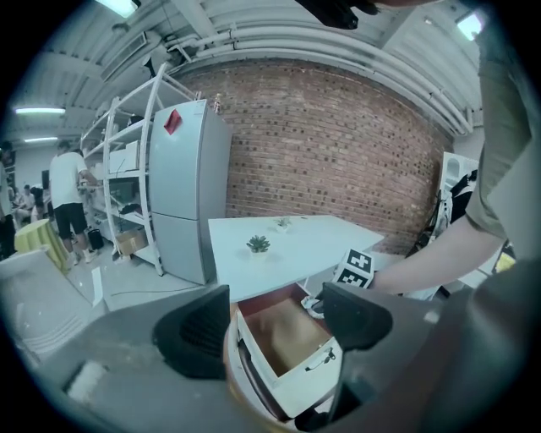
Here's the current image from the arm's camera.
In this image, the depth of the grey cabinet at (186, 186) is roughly 77.1cm.
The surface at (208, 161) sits 85.7cm from the camera.
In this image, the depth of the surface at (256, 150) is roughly 120.6cm.
